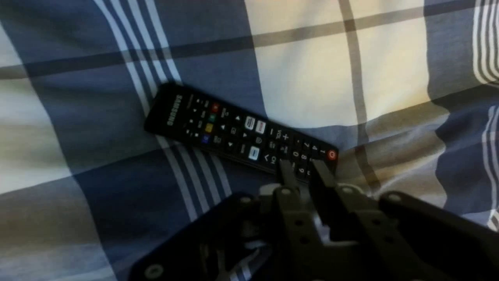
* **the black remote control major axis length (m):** 0.158
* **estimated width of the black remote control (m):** 0.038
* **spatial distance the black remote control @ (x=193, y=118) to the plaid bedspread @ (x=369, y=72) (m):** 0.149
